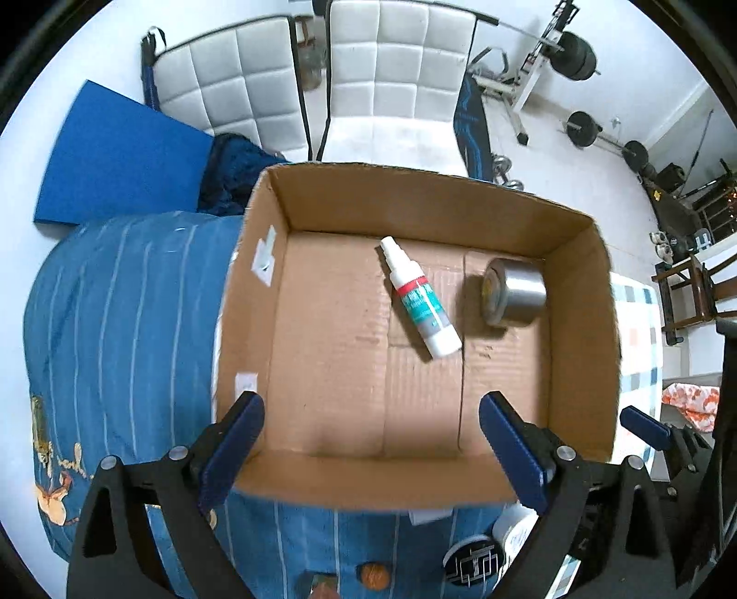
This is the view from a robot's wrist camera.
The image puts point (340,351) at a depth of 27.3 cm.
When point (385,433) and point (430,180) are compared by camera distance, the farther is point (385,433).
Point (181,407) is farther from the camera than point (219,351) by 8.0 cm.
